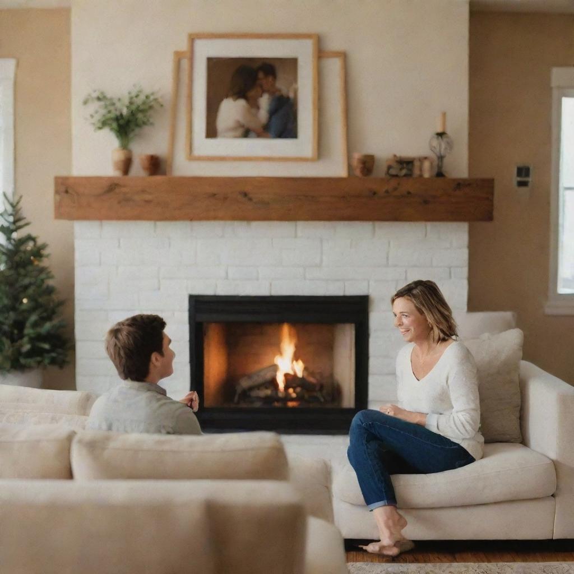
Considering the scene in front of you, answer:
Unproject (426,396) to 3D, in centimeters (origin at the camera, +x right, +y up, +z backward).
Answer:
(53, -41, -261)

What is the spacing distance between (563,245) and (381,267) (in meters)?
1.34

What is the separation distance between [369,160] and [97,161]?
1554 mm

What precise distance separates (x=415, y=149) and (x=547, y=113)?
3.32ft

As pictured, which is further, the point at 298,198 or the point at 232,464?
the point at 298,198

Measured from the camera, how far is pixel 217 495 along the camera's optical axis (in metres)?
1.24

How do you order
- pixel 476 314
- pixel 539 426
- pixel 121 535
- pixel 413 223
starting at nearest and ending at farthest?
1. pixel 121 535
2. pixel 539 426
3. pixel 476 314
4. pixel 413 223

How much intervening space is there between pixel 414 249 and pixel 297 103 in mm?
1068

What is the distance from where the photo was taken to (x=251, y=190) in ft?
12.5

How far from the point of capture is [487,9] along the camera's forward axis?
13.8ft

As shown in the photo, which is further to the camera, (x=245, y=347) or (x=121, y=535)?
(x=245, y=347)

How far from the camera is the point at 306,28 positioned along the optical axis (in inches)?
154

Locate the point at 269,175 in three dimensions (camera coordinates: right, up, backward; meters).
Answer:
(-0.10, 0.64, -3.93)

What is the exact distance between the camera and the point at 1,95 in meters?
4.34

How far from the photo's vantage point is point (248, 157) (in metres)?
3.92

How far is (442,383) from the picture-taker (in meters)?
2.55

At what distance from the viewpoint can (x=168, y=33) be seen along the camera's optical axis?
393 cm

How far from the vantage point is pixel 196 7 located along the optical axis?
3910 mm

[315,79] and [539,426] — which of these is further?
[315,79]

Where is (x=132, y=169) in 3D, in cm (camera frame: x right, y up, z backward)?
(-90, 68, -399)

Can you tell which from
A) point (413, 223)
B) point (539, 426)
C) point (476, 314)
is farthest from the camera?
point (413, 223)

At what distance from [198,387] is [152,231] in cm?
94

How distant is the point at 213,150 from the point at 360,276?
1.10m
